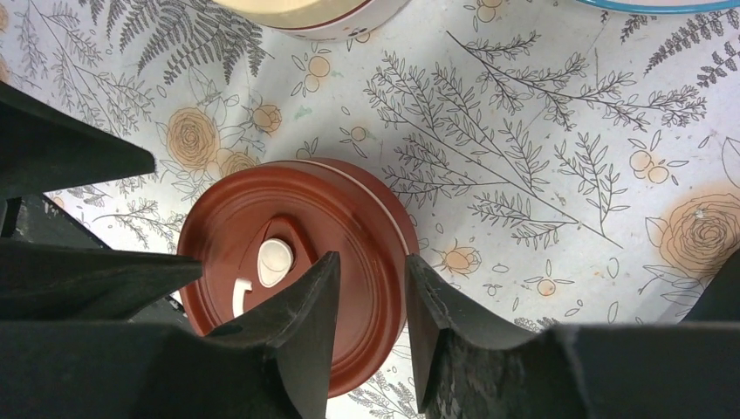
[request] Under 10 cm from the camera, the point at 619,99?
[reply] no
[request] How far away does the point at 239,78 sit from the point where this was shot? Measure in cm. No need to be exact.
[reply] about 22 cm
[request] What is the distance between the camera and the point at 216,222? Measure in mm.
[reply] about 175 mm
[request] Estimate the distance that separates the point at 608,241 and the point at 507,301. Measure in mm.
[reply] about 60 mm
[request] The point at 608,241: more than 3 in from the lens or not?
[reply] yes
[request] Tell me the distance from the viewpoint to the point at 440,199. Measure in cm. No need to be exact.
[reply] about 21 cm
